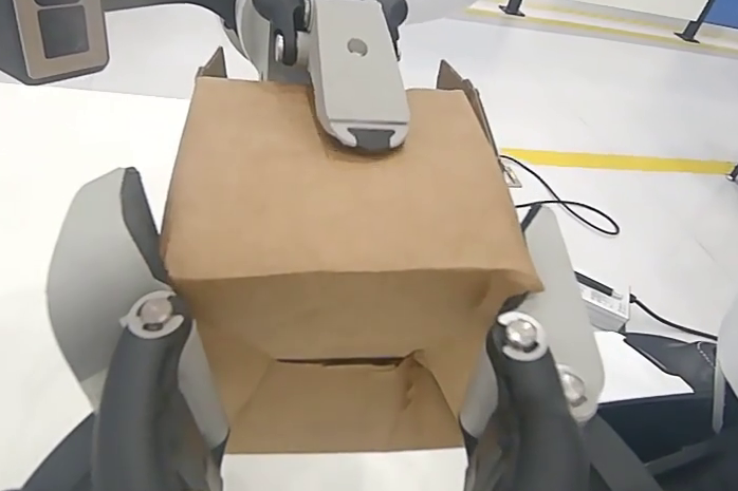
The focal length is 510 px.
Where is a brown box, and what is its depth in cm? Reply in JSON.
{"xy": [339, 214], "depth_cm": 10.5}
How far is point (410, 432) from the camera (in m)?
0.131
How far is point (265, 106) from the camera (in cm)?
12.7
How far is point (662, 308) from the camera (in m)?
1.386
